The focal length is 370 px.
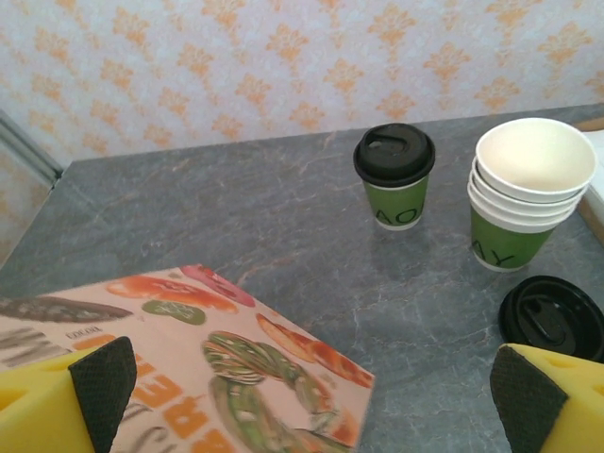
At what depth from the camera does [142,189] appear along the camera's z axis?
2.144ft

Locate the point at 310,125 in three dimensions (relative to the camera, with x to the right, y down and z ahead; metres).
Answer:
(0.007, -0.165, 0.620)

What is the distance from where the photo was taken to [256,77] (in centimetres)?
56.1

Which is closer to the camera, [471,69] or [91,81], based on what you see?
[471,69]

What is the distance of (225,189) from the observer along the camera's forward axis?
0.603 metres

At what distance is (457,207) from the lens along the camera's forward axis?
0.478m

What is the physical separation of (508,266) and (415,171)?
14.6 cm

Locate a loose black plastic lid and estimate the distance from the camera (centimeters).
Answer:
(550, 316), 35.2 centimeters

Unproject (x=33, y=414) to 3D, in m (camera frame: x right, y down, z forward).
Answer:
(-0.047, 0.033, 0.063)

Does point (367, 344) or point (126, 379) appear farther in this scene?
point (367, 344)

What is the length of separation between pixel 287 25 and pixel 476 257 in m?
0.383

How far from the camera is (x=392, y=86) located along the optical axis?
546 millimetres

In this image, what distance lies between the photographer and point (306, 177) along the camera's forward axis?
57.4 centimetres

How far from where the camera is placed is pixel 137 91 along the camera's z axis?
0.605 meters

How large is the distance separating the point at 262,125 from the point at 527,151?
42.5 cm

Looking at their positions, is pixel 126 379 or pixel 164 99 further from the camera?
pixel 164 99

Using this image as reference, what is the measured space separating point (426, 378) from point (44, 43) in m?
0.697

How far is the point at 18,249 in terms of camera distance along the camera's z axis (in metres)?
0.635
